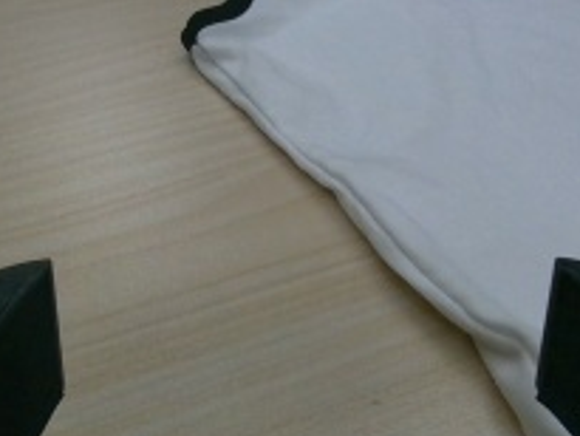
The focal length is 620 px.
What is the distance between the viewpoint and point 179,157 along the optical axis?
0.198 m

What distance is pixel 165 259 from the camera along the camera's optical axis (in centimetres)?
16.5

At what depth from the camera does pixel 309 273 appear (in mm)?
161

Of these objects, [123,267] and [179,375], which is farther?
[123,267]

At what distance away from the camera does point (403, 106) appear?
0.215 metres

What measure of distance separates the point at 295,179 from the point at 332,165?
0.012 m

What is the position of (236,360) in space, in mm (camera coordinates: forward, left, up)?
(141, 13, -33)

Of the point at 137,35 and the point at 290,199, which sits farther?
the point at 137,35

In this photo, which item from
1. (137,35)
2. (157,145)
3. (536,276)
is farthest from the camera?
(137,35)

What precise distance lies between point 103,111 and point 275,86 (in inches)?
2.49

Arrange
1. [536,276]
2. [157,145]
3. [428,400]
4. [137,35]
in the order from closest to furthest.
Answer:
[428,400]
[536,276]
[157,145]
[137,35]

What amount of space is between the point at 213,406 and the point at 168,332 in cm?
2.4

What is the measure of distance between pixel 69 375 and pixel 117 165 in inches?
3.08

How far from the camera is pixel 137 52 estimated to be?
250 mm

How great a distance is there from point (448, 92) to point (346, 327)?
11.0cm

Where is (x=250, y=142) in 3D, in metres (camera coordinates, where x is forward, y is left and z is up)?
(0.204, 0.014, 0.025)

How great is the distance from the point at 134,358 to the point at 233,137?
9.0 centimetres

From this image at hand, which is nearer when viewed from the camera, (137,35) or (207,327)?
(207,327)

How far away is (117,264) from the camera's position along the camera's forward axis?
0.163 metres

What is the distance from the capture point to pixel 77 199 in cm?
18.3

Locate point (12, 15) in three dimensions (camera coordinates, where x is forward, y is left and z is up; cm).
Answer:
(27.7, 12.7, 9.3)

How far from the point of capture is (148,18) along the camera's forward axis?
0.273 m

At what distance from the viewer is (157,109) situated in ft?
0.720
